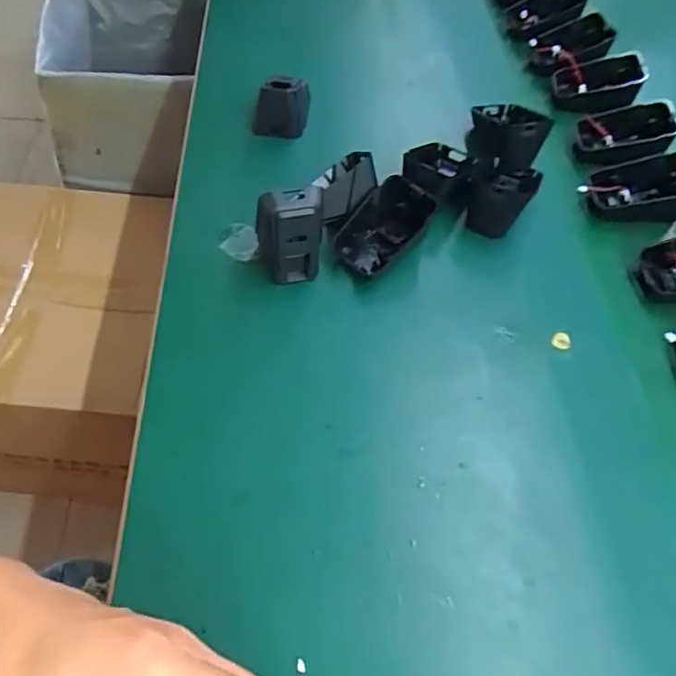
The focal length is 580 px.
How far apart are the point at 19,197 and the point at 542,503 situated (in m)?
0.87

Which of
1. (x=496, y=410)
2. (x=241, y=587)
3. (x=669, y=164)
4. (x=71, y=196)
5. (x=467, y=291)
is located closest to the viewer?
(x=241, y=587)

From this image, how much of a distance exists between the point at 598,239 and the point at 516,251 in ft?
0.22

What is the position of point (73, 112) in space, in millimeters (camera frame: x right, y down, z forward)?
(-386, -330, 788)

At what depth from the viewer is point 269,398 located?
1.138 feet

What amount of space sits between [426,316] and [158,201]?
23.55 inches

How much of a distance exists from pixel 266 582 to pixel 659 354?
28.0 cm

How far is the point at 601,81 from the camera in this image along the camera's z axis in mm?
510

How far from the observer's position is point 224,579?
0.29 m

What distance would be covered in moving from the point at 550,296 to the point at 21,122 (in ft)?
5.29

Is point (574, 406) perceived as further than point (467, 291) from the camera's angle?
No

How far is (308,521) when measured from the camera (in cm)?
31.1

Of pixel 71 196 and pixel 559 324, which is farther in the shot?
pixel 71 196

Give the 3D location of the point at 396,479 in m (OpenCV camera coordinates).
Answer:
(0.030, 0.076, 0.324)

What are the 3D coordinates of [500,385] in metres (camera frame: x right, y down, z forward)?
(0.096, 0.027, 0.359)

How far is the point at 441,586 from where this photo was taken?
0.970 feet

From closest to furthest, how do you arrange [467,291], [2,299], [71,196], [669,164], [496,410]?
1. [496,410]
2. [467,291]
3. [669,164]
4. [2,299]
5. [71,196]

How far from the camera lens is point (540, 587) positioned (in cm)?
30.1

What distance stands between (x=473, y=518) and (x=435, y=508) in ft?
0.06

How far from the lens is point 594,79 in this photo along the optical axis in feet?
1.67

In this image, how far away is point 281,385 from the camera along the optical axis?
350mm

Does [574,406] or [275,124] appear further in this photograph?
[275,124]

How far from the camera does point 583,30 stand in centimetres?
54.5
